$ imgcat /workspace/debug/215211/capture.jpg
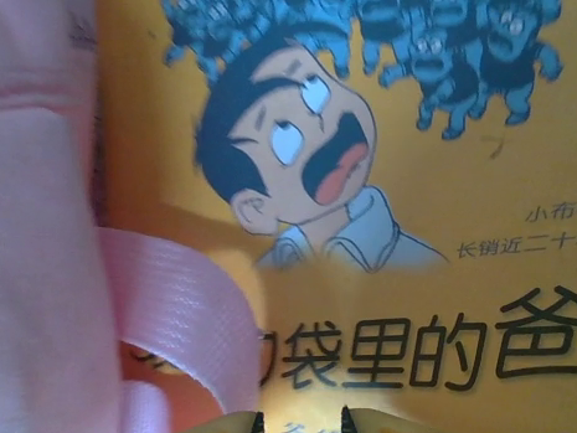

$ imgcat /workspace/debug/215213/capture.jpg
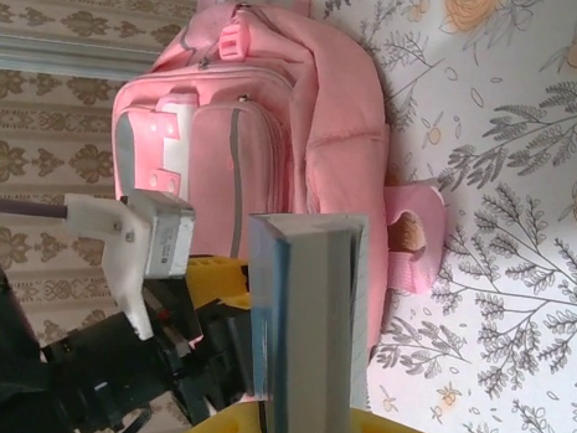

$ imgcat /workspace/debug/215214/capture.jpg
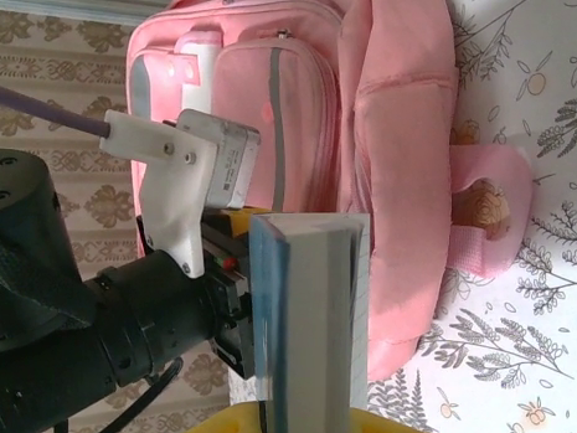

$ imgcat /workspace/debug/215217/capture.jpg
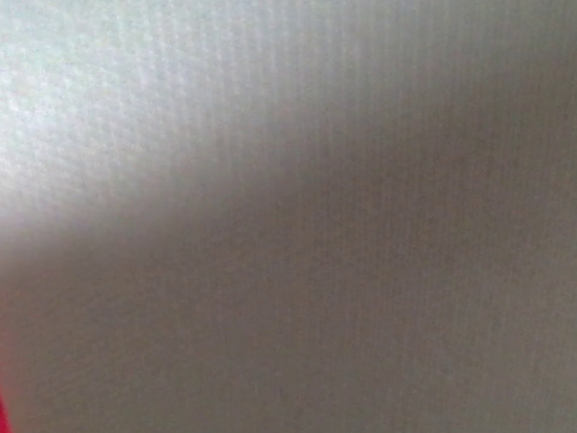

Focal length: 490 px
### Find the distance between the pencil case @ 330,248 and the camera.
1.8 inches.

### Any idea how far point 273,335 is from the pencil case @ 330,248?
0.4 inches.

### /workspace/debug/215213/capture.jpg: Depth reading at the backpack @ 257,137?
13.9 inches.

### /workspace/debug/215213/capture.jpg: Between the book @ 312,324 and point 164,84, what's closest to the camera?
The book @ 312,324.

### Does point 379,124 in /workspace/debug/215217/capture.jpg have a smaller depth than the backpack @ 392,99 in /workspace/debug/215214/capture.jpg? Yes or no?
Yes.

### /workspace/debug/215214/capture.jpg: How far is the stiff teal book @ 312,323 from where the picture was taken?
2.3 inches.

